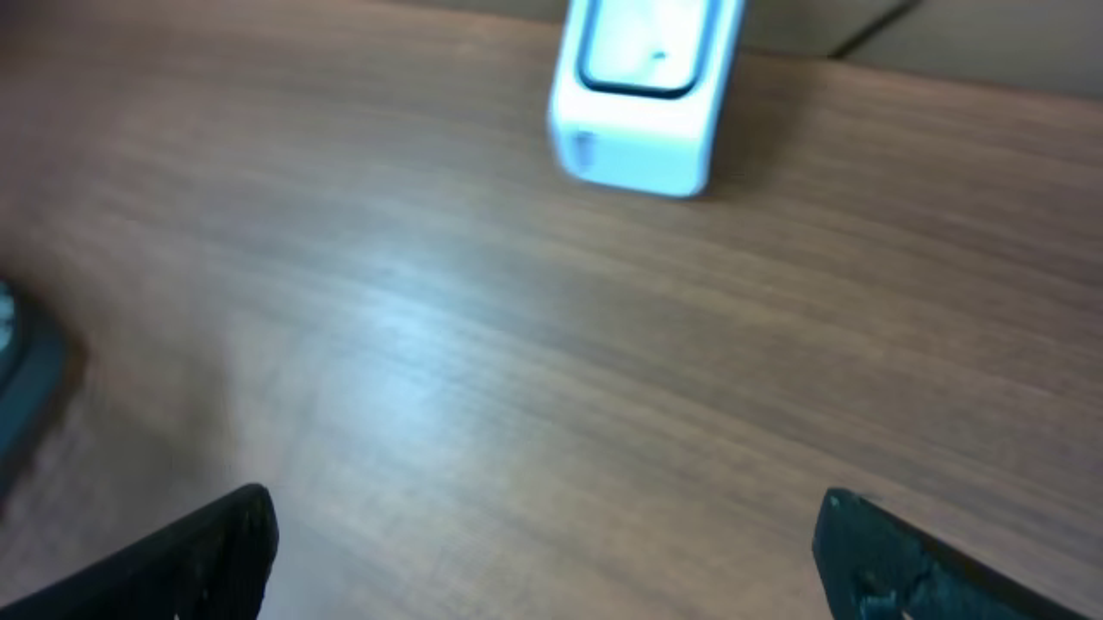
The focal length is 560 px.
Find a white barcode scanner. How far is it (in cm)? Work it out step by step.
Location: (645, 49)
Edges: (557, 70), (721, 102)
Apparent size = √((721 − 557)² + (102 − 70)²) = 167 px
Physical size ≈ 9.3 cm
Distance = focal length × physical size ÷ apparent size = 560 × 9.3 ÷ 167 = 31.2 cm
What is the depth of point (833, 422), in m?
0.284
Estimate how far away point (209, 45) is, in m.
0.516
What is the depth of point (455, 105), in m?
0.416
